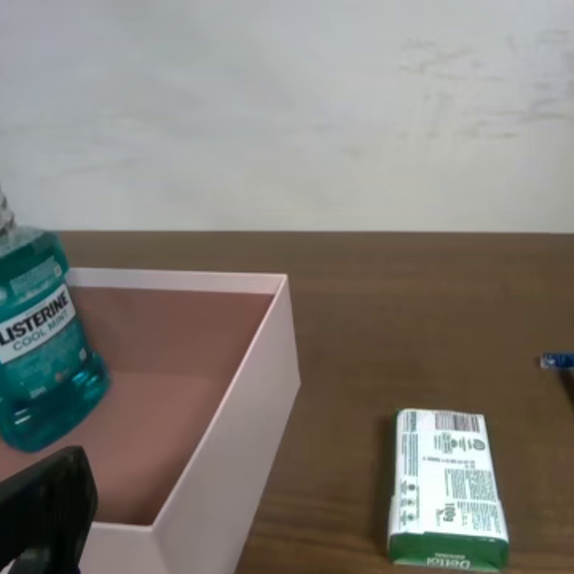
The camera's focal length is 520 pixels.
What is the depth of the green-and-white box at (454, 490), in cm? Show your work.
Actual size ≈ 5.1 cm
Opposite edges: (394, 486), (496, 493)
Size in pixels = √((496 − 394)² + (493 − 486)²) = 102 px
Distance from the camera = focal length × actual size ÷ size in pixels = 520 × 5.1 ÷ 102 = 26.0 cm
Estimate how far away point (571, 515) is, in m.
0.277
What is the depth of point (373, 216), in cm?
62.4
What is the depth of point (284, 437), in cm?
33.9
